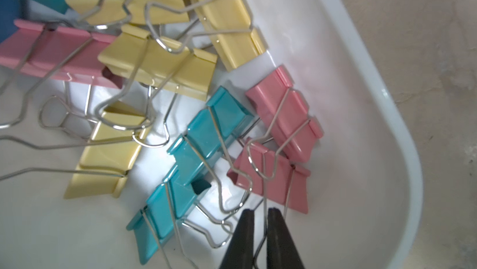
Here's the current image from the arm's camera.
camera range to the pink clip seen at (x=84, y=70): 10.1 centimetres
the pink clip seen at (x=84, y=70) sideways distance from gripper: 9.2 centimetres left
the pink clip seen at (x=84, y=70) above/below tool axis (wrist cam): 5.9 centimetres up
